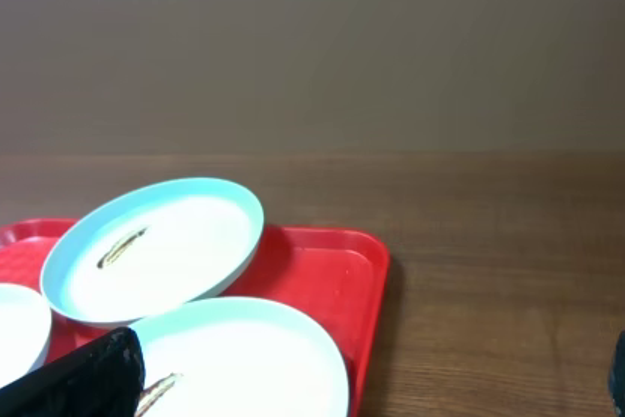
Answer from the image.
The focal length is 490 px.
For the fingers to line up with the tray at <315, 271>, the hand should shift 54 mm to the left.
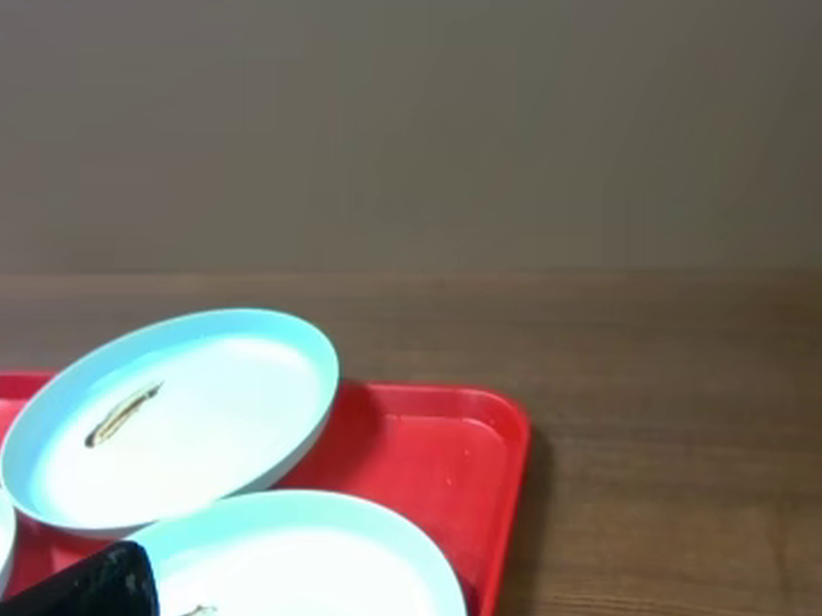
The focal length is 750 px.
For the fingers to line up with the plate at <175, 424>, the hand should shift 204 mm to the left.
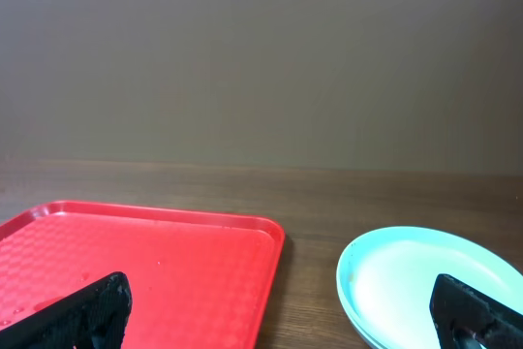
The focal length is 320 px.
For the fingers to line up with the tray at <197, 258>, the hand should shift 107 mm to the left.
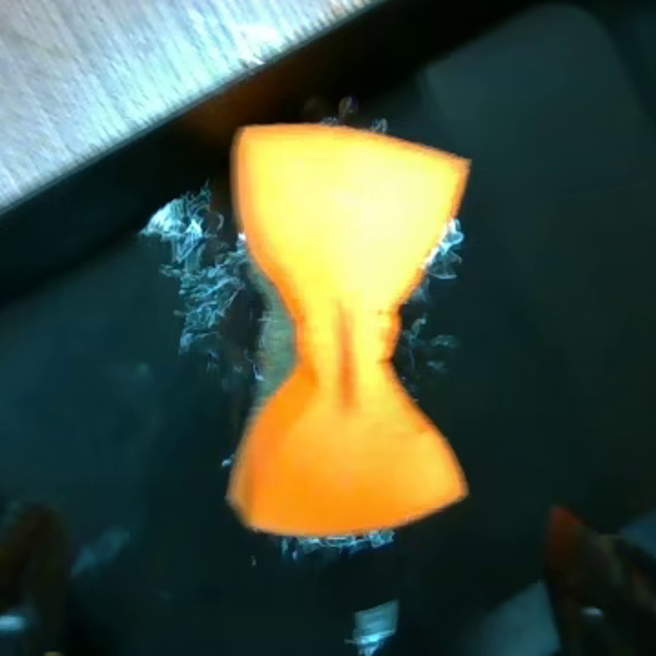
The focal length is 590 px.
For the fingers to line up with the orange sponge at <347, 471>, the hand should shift 10 mm to the right.
